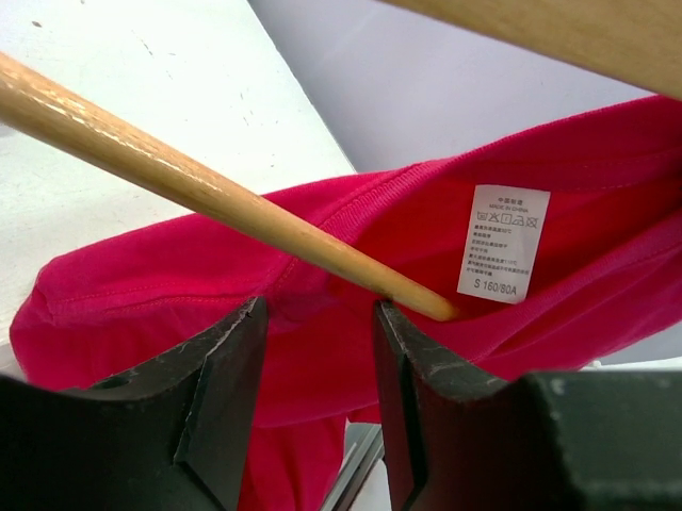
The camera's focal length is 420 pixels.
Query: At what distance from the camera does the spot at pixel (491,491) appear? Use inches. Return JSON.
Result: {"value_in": 1.9}
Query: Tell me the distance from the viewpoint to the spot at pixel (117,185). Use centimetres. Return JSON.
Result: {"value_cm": 36.2}
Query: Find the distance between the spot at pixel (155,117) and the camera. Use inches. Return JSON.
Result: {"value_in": 16.8}
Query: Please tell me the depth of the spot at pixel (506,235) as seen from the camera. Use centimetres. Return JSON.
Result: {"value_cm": 16.1}
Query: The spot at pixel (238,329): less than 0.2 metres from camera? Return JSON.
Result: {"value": true}
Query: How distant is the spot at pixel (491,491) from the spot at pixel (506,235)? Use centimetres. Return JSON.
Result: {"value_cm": 12.9}
